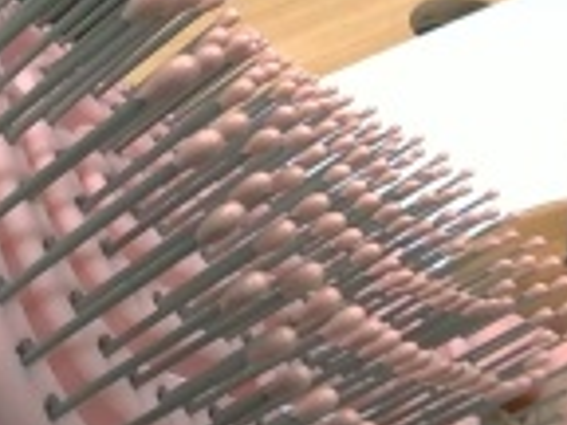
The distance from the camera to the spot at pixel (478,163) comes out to 0.331 meters.
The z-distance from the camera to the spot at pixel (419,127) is 0.343 meters.
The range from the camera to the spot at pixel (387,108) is 0.351 meters.
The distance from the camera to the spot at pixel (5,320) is 0.055 meters.
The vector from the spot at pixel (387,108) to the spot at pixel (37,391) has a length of 0.303 meters.
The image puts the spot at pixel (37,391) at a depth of 0.059 meters.
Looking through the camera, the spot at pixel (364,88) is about 0.358 meters away.
